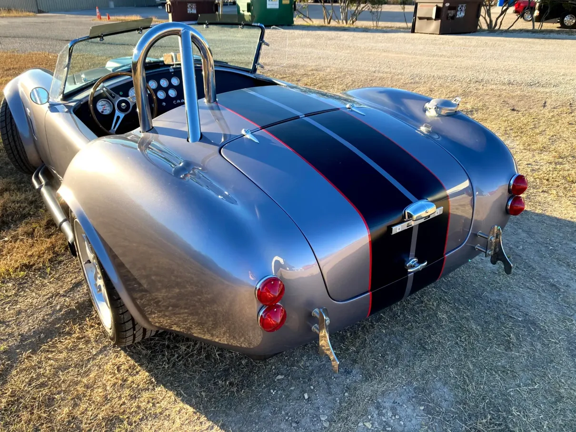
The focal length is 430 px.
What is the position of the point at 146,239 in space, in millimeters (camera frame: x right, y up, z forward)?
(-587, -96, 1763)

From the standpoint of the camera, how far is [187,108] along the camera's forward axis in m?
2.06

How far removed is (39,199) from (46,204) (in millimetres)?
897

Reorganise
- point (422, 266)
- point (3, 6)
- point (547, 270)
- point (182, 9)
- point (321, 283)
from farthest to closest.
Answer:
point (3, 6) → point (182, 9) → point (547, 270) → point (422, 266) → point (321, 283)

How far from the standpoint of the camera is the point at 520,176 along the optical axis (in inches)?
88.7

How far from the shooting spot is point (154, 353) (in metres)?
2.26

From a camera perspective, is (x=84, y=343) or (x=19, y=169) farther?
(x=19, y=169)

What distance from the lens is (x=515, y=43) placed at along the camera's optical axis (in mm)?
11906

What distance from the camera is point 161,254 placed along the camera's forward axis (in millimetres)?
1714

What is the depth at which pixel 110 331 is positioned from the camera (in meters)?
2.20

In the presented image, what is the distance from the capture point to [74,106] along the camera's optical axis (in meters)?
2.85

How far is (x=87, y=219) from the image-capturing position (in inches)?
80.4

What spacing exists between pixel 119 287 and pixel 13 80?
3094 millimetres

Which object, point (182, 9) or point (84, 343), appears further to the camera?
point (182, 9)

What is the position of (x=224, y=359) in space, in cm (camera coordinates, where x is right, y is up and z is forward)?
(-33, -75, 221)

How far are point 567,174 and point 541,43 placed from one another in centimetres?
1000

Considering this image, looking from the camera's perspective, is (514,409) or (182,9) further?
(182,9)

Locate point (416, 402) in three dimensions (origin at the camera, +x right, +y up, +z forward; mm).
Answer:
(595, -864, 1966)

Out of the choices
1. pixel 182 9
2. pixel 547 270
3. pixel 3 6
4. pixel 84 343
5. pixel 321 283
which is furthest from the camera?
pixel 3 6

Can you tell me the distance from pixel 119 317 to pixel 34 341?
68 cm

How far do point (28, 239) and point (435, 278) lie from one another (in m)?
2.91

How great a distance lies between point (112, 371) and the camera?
2158 millimetres

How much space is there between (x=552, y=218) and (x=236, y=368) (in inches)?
110
